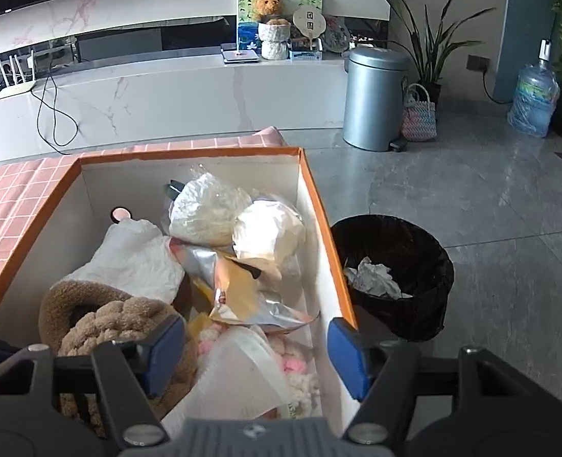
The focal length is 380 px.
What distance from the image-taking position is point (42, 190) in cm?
49.1

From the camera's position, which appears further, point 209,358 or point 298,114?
point 298,114

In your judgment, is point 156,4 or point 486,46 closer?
point 156,4

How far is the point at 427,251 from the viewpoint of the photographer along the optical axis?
701mm

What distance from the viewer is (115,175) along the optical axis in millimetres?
332

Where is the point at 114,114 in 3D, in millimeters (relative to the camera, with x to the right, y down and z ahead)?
(-696, -487, 1462)

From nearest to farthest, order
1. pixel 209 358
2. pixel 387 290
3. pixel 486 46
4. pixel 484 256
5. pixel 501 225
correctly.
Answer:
1. pixel 209 358
2. pixel 387 290
3. pixel 484 256
4. pixel 501 225
5. pixel 486 46

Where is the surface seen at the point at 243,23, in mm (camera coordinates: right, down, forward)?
(-155, -923, 1548)

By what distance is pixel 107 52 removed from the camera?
1.52m

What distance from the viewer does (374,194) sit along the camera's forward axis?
50.44 inches

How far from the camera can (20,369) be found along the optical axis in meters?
0.07

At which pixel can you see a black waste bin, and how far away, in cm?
(395, 273), 77.0 cm

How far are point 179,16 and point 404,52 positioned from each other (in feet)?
3.68

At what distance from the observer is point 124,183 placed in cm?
33.9

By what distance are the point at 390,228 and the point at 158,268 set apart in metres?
0.55

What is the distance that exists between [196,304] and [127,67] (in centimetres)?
155.7

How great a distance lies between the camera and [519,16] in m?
1.67

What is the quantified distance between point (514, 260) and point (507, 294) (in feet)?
0.53
